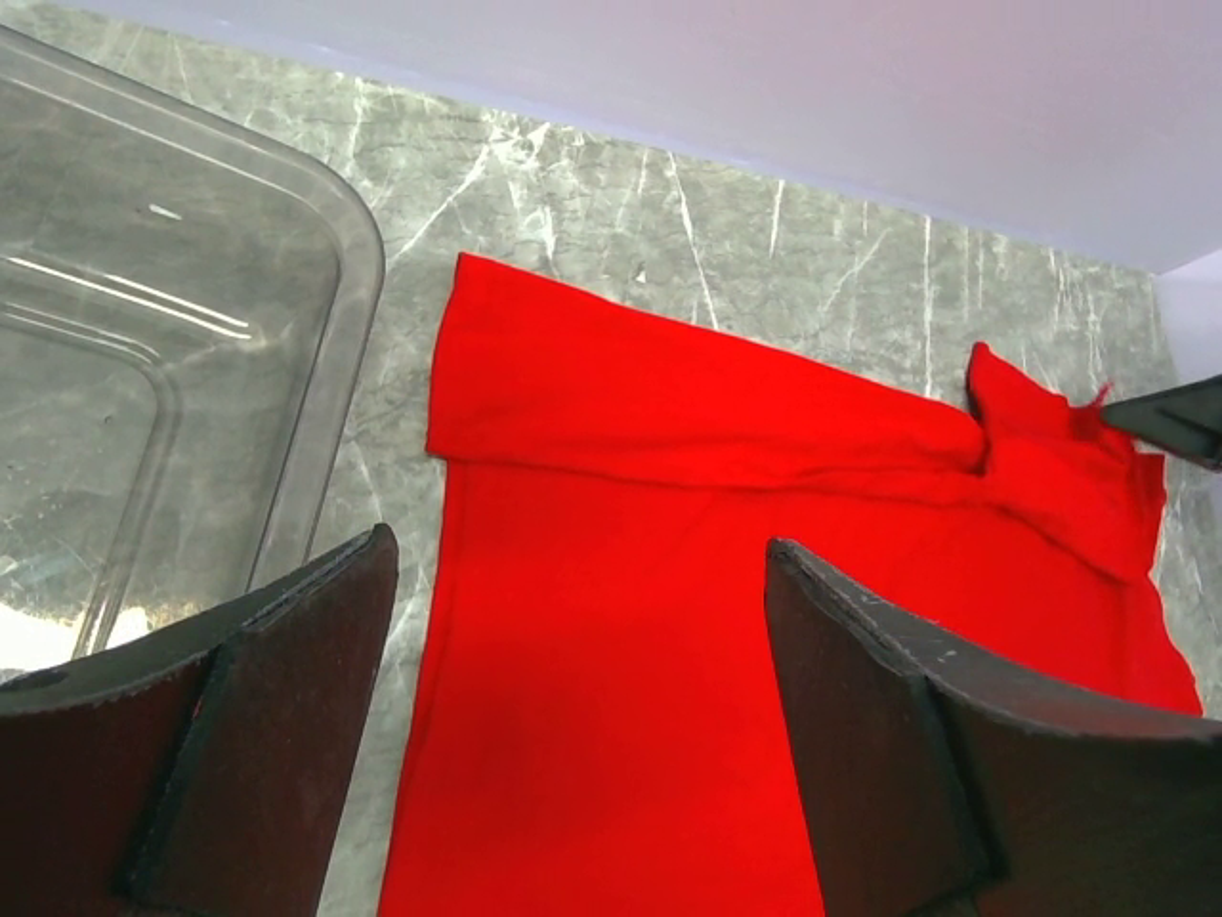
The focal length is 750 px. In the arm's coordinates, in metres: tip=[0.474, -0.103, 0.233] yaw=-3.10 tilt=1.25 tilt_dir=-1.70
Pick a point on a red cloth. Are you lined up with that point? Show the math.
Red cloth: pixel (596, 768)
Where the gripper would land, going straight down: (375, 639)
Error right in the image ≈ 0.111 m
Error up in the image ≈ -0.055 m
Image right, in the arm's axes = (cos(yaw), sin(yaw)) = (cos(-3.10), sin(-3.10)) = (-0.999, -0.042)
Image up, in the arm's axes = (-sin(yaw), cos(yaw)) = (0.042, -0.999)
Move = error right × image right + error up × image up = 0.111 × (-0.999, -0.042) + (-0.055) × (0.042, -0.999) = (-0.113, 0.050) m
Goal = tip + move = (0.474, -0.103) + (-0.113, 0.050) = (0.361, -0.053) m
Length of the move = √((-0.113)² + 0.050²) = 0.124 m
Lined up (within 0.02 m)? 0.124 ≥ 0.02, so no
